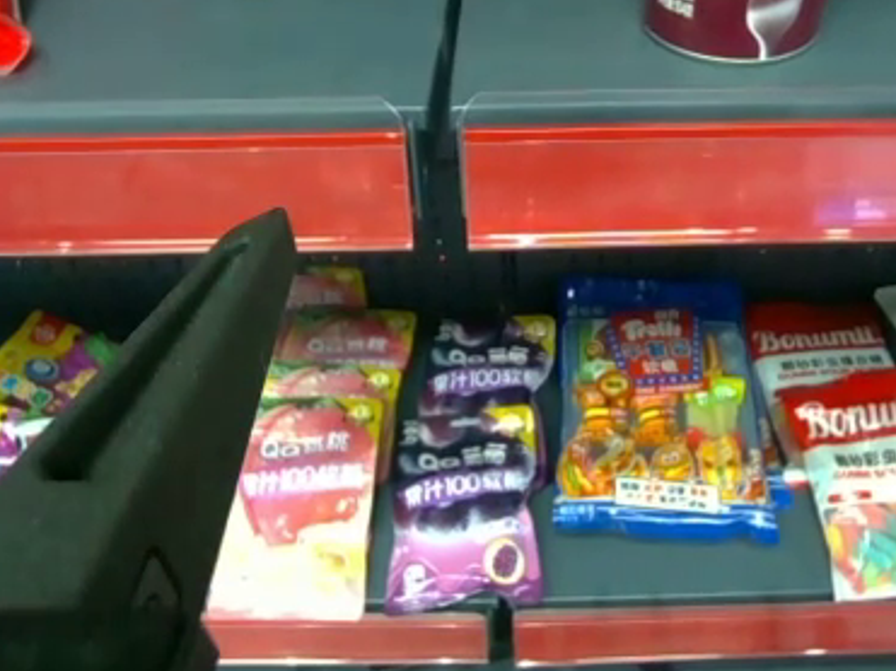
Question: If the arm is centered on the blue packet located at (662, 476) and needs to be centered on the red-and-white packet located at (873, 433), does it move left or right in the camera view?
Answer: Right

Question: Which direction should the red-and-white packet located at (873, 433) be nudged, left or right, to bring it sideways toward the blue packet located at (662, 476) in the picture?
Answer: Left

